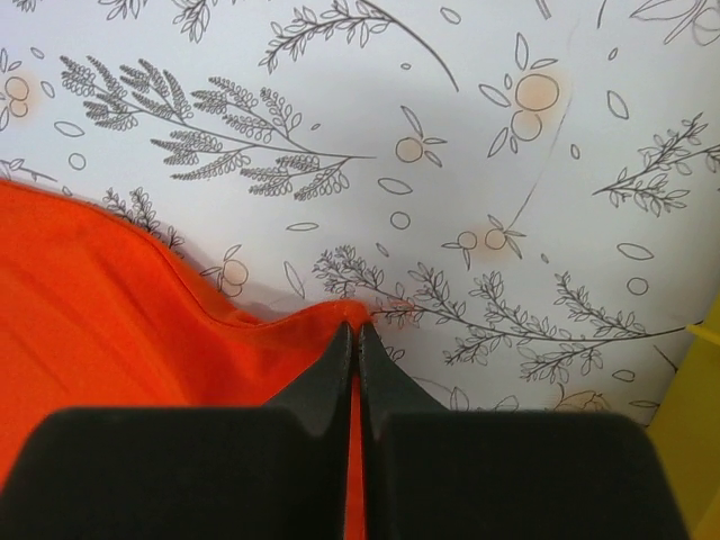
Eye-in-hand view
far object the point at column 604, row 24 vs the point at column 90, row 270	The point at column 90, row 270
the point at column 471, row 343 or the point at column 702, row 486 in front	The point at column 702, row 486
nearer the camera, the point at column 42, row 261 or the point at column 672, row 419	The point at column 672, row 419
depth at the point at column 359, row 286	15.2 centimeters
